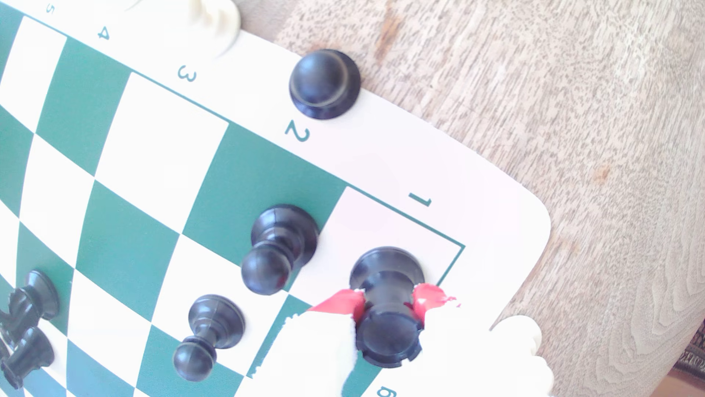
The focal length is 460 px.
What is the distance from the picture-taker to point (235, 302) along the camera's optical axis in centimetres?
13.0

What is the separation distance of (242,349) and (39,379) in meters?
0.13

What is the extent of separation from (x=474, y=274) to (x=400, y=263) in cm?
2.3

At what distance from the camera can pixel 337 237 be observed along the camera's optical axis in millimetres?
125

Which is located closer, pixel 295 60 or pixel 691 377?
pixel 295 60

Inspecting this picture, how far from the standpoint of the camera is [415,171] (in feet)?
0.40

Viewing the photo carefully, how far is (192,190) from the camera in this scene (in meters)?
0.12

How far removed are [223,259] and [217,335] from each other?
0.076 ft

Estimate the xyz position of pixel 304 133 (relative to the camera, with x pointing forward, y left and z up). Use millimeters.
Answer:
(118, 17, 20)

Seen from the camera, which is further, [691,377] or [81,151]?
[691,377]

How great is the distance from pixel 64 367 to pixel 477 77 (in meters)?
0.20

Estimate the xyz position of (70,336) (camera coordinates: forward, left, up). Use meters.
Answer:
(0.136, 0.122, -0.052)

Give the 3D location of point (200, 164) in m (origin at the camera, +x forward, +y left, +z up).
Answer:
(0.120, 0.048, 0.012)

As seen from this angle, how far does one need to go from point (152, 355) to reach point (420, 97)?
0.407 feet

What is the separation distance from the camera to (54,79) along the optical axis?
11.1cm

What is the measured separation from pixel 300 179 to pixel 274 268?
3.2 cm

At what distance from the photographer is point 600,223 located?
12.5cm

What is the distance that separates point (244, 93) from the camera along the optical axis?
4.53 inches

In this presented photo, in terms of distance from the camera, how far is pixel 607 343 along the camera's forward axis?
0.14 m

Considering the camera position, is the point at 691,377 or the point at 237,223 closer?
the point at 237,223

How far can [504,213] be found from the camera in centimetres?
12.3
